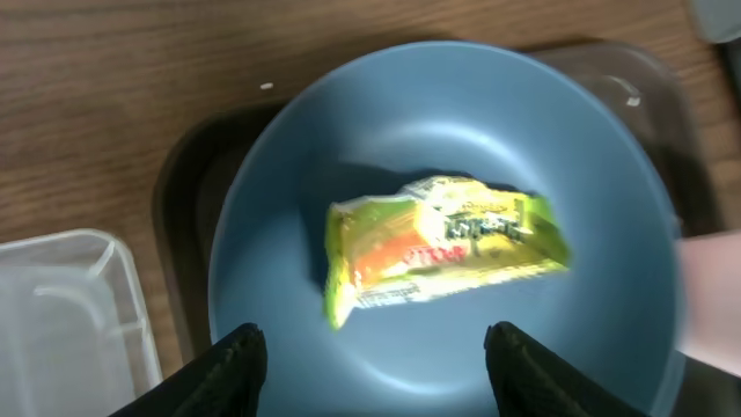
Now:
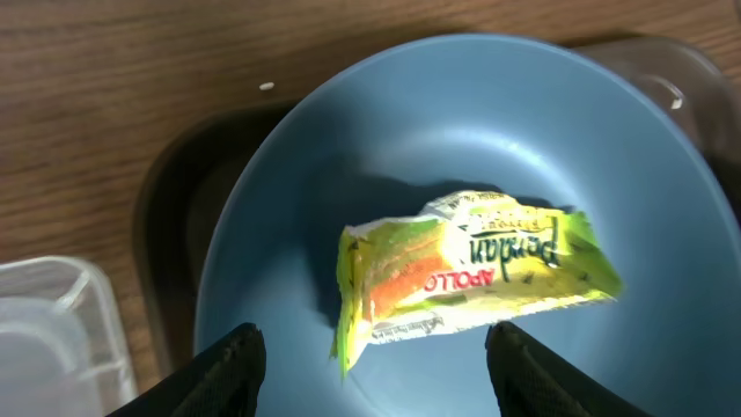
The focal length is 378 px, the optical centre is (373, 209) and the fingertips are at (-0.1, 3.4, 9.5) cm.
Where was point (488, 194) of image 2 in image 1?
[458, 178]
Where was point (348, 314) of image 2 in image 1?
[336, 279]
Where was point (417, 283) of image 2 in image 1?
[397, 256]
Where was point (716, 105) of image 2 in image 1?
[666, 102]
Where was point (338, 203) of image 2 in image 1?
[328, 184]
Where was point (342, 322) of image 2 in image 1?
[330, 286]
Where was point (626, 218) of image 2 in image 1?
[581, 200]
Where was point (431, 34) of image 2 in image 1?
[411, 39]
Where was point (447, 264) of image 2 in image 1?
[424, 240]
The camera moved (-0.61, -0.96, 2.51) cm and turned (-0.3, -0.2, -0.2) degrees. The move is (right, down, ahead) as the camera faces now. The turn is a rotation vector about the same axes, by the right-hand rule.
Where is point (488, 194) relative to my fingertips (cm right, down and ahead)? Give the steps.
Match in image 1: (458, 178)
Lens distortion: small
Without the rotation = (458, 178) rotated by (0.3, 0.2, 0.2) degrees = (460, 176)
Parallax in x = 460 - 488 = -28 px
Pixels from centre = 460 - 373 = 87 px
Depth = (focal length * move right - pixels from centre * move ahead) / parallax = (378 * (-0.61) - 87 * 2.51) / (-28) = (-230.58 - 218.37) / (-28) = -448.95 / (-28) = 16.0 cm
Right of the camera = (x - centre x) * depth / focal length = (488 - 373) * 16.0 / 378 = 4.9 cm
Down from the camera = (y - centre y) * depth / focal length = (194 - 209) * 16.0 / 378 = -0.6 cm
From the fingertips = (right, down, depth) - fingertips = (4.9, -0.6, 16.0) - (-0.1, 3.4, 9.5) = (5.0, -4.0, 6.5) cm
Is that point where the fingertips would close? no
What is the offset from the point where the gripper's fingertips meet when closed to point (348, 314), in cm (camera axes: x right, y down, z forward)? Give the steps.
Match in image 1: (336, 279)
Lens distortion: small
Without the rotation = (336, 279) rotated by (0.3, 0.2, 0.2) degrees = (337, 277)
Parallax in y = 277 - 314 = -37 px
Pixels from centre = 277 - 209 = 68 px
Depth = (focal length * move down - pixels from centre * move ahead) / parallax = (378 * (-0.96) - 68 * 2.51) / (-37) = (-362.88 - 170.68) / (-37) = -533.56 / (-37) = 14.4 cm
Right of the camera = (x - centre x) * depth / focal length = (348 - 373) * 14.4 / 378 = -1.0 cm
Down from the camera = (y - centre y) * depth / focal length = (314 - 209) * 14.4 / 378 = 4.0 cm
From the fingertips = (right, down, depth) - fingertips = (-1.0, 4.0, 14.4) - (-0.1, 3.4, 9.5) = (-0.9, 0.6, 4.9) cm
Is that point where the fingertips would close? no
